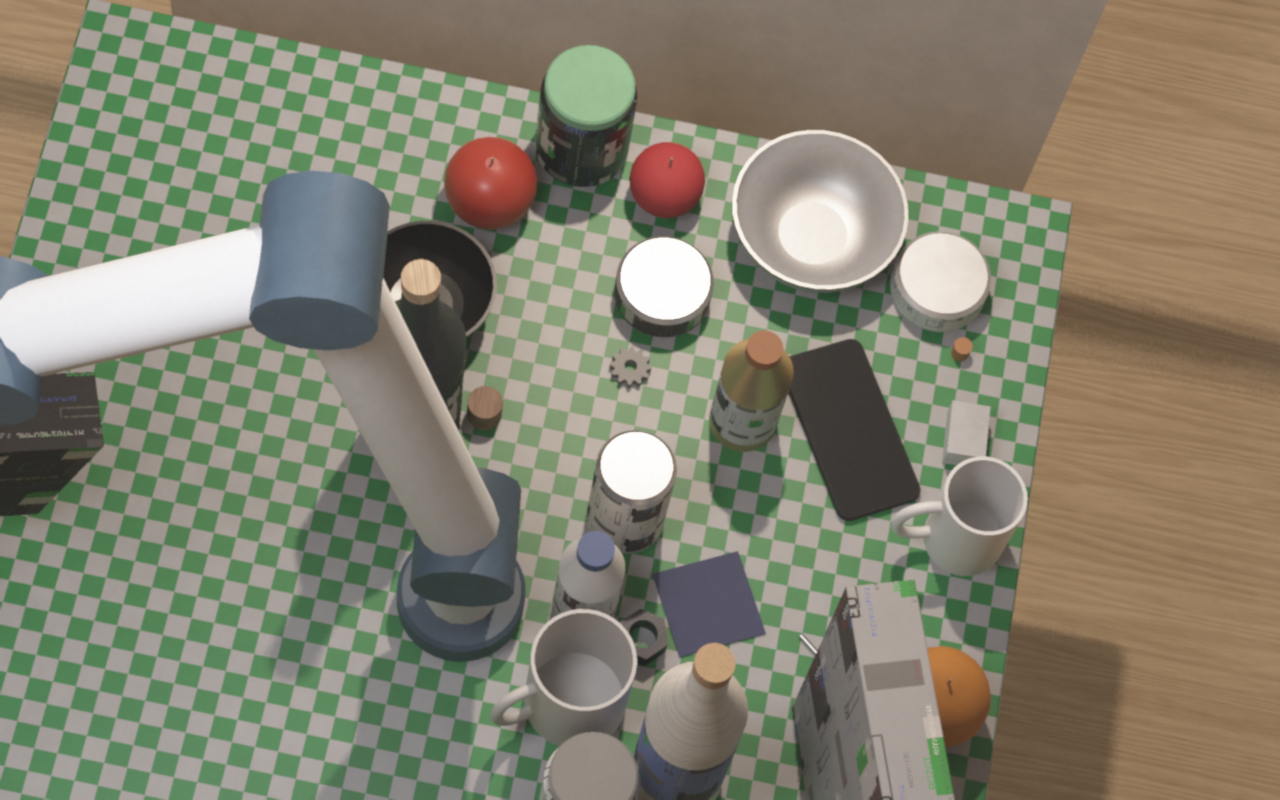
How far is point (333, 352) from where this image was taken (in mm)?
1949

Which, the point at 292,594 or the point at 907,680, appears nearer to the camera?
the point at 907,680

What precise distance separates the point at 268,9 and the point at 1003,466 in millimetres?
1061

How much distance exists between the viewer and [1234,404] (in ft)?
11.084

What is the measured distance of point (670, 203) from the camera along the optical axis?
2597 mm

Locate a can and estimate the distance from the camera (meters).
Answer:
[940,281], 2.601 meters

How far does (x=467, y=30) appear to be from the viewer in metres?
3.087

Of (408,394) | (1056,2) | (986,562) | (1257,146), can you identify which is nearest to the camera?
(408,394)

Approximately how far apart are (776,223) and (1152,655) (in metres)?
0.867

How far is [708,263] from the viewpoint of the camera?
8.507ft

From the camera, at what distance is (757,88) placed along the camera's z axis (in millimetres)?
3084

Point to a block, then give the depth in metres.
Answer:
(965,432), 2.558 metres

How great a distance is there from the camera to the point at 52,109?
11.147 ft

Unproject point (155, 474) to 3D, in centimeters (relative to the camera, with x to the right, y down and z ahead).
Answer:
(-40.8, 6.3, 250.8)

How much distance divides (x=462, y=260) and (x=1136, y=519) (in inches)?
41.08

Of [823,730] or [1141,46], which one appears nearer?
[823,730]

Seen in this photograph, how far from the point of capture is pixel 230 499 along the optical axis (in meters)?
2.505

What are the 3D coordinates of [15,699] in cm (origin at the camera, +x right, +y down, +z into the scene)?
(-50.8, 24.4, 242.2)

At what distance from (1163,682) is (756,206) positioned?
90.0 cm
